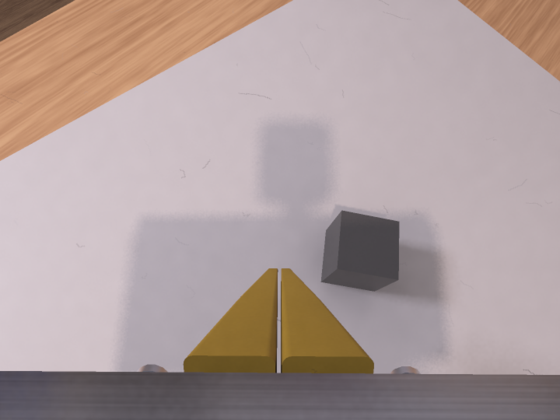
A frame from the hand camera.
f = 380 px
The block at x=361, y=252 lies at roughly 177 millimeters from the camera.
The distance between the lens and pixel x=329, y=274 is 185 millimeters.
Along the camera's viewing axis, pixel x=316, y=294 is 197 millimeters out.
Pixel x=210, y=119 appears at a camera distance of 228 millimeters.
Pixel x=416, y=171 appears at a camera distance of 236 millimeters.
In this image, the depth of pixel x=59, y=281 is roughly 180 millimeters.
